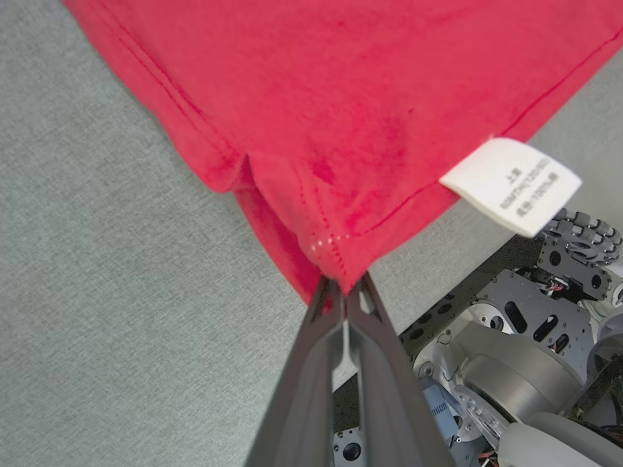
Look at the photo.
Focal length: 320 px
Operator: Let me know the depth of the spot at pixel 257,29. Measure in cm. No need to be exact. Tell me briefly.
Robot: From the viewpoint of this photo, the spot at pixel 257,29 is 17 cm away.
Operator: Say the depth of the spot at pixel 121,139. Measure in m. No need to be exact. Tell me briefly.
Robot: The spot at pixel 121,139 is at a depth of 0.17 m.
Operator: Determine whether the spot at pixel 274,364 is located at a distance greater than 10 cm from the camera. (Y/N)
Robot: Y
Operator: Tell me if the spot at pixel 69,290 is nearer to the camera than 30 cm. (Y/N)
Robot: Y
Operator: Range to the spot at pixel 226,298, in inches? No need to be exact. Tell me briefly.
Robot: The camera is separated from the spot at pixel 226,298 by 7 in.
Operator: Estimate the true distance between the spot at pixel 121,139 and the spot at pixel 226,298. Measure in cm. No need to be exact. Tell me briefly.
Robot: distance from the spot at pixel 121,139 to the spot at pixel 226,298 is roughly 10 cm
